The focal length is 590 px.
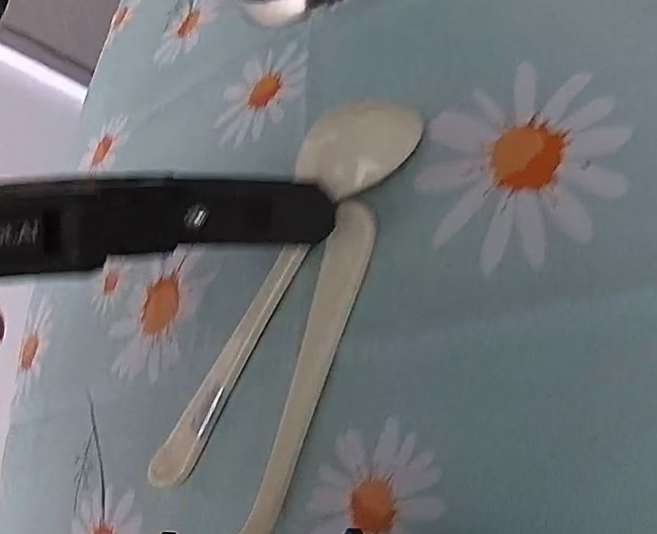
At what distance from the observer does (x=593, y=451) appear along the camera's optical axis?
0.374ft

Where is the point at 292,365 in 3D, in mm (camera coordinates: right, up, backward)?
(-11, -30, -177)

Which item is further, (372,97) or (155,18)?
(155,18)

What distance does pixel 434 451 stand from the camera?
13.8 centimetres

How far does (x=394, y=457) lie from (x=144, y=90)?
288 mm

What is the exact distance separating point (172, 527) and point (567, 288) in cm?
15.0

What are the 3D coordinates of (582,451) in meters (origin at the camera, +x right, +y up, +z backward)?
(0.057, -0.037, -0.116)

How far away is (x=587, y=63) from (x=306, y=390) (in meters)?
0.13

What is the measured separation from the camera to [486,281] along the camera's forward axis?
0.488 feet

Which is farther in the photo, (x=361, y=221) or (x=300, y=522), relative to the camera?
(x=361, y=221)

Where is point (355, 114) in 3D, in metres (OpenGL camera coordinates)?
(0.010, 0.054, -0.203)

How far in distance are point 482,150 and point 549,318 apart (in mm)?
57

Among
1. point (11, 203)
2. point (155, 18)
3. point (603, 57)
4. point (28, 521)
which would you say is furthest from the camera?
point (155, 18)

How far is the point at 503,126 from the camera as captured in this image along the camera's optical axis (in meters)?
0.17

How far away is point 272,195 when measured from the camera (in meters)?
0.16

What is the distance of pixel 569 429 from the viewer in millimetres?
119

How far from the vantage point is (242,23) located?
295 mm

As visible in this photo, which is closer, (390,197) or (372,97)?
(390,197)

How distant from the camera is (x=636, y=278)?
12.4 cm

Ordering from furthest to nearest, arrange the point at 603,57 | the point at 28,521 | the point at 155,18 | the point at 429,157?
the point at 155,18
the point at 28,521
the point at 429,157
the point at 603,57

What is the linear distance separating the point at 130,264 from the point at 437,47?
17.0cm

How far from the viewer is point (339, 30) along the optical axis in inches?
9.24

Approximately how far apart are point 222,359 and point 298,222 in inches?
2.47
